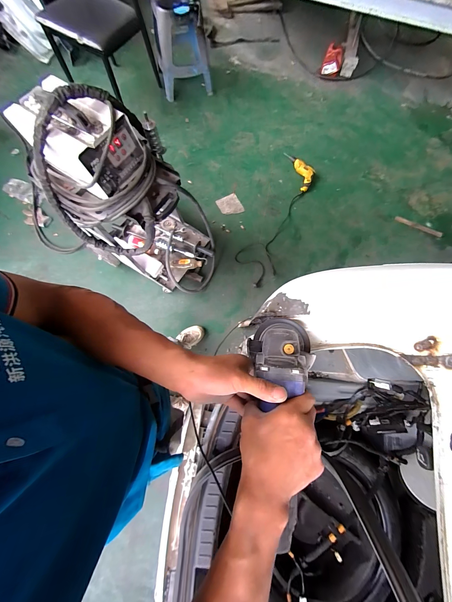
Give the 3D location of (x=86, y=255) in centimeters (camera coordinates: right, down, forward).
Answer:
(-90.9, -29.5, 156.5)

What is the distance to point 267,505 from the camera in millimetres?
235

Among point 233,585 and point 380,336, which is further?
point 380,336

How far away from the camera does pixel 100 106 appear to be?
2.575ft

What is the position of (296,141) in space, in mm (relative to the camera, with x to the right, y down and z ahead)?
(557, -1250, 1832)

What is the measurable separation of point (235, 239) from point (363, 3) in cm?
185.3

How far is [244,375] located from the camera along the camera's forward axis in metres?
0.292

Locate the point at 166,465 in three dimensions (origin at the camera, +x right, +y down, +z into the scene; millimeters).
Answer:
(-123, 345, 486)

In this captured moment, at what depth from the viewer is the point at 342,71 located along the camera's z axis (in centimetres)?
196.7

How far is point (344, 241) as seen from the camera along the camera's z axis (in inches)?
62.62

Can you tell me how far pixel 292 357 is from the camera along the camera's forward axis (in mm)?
323

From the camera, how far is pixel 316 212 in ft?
5.464

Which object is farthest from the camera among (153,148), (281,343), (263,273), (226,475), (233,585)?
(263,273)

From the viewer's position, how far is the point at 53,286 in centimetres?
34.0

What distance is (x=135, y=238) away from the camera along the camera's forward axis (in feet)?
4.668

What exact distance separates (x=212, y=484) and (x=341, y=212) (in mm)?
1737

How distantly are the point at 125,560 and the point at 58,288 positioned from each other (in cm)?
149.7

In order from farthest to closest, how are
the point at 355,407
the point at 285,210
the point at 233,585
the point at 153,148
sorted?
the point at 285,210, the point at 153,148, the point at 355,407, the point at 233,585

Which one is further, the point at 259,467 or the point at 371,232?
the point at 371,232

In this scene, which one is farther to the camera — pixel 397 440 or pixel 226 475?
pixel 397 440

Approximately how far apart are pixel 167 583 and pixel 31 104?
1.451 meters

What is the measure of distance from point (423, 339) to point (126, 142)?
99.9cm

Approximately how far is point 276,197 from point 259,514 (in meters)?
1.794
